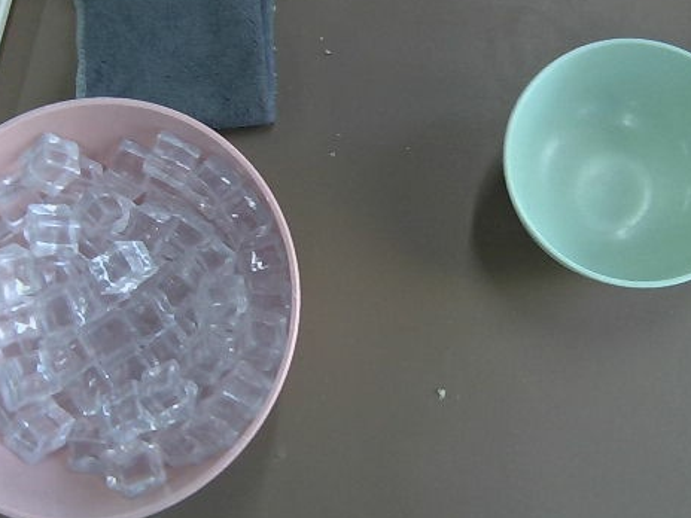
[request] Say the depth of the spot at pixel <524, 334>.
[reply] around 0.395 m
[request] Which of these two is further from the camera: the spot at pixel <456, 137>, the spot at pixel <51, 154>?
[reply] the spot at pixel <456, 137>
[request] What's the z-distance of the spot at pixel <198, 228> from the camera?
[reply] around 0.363 m
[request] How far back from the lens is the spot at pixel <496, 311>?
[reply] around 0.399 m
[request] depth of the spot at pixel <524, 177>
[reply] around 0.374 m
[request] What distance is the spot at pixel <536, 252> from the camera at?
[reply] around 0.402 m
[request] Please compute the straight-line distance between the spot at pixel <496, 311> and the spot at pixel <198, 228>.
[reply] around 0.175 m
